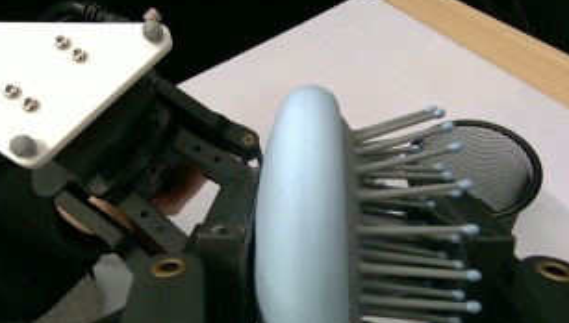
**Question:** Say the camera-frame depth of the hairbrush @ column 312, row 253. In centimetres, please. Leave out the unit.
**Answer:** 6.8

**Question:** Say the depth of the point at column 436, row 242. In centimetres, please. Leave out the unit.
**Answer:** 8.3

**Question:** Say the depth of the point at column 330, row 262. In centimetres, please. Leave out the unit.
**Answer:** 6.9

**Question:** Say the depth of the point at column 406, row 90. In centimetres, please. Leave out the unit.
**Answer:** 47.8

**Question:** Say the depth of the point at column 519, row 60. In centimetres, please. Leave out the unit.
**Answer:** 50.1

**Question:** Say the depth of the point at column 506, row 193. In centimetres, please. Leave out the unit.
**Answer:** 29.2

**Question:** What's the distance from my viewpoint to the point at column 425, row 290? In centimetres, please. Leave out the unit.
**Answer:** 7.9

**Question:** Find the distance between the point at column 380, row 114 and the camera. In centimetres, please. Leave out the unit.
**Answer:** 46.2

